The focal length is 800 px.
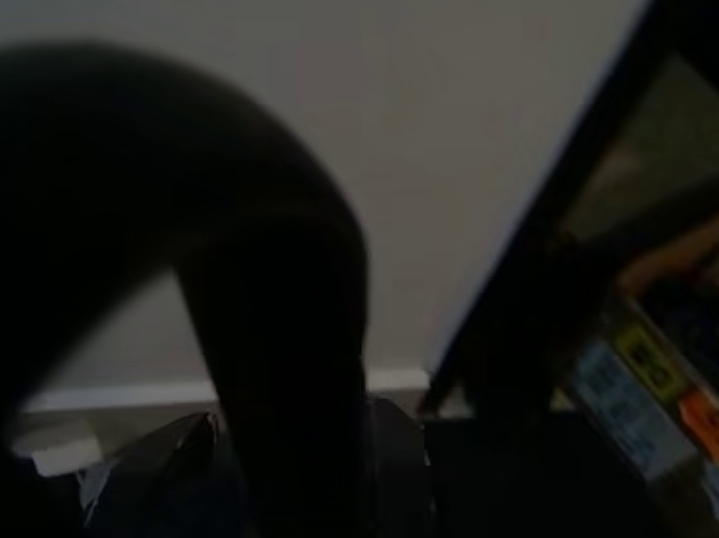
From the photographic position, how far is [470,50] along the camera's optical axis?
44.1 cm

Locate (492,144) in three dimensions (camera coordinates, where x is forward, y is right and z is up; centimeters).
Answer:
(50.3, 8.2, 7.7)

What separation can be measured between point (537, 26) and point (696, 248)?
0.478 meters

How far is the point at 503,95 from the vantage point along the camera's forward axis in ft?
1.545

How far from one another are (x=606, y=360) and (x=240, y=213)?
74.0 cm

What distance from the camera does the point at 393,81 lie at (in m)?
0.449

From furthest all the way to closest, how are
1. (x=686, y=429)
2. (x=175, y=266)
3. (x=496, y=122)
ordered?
(x=686, y=429) → (x=496, y=122) → (x=175, y=266)

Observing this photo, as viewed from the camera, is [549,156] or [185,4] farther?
[549,156]

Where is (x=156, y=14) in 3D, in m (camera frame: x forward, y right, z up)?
(0.390, -0.097, 0.122)

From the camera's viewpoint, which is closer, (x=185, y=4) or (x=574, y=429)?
(x=185, y=4)

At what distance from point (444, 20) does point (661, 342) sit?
41.3 cm

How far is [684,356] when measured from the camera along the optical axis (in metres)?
0.739

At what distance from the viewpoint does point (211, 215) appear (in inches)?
2.98

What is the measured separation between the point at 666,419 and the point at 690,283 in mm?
176

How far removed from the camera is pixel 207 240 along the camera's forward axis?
0.076 m

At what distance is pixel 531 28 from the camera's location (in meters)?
0.435

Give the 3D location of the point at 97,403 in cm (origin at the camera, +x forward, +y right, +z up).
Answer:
(66.4, -21.9, -11.2)

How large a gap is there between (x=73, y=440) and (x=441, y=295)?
0.339m

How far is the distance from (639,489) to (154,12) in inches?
25.79

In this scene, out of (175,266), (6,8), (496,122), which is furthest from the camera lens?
(496,122)

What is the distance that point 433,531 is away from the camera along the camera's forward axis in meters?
0.076

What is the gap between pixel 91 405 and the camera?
66.3 cm
